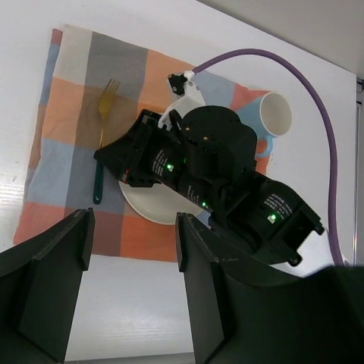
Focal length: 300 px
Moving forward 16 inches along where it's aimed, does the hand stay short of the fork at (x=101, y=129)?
No.
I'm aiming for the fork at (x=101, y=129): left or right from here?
Left.
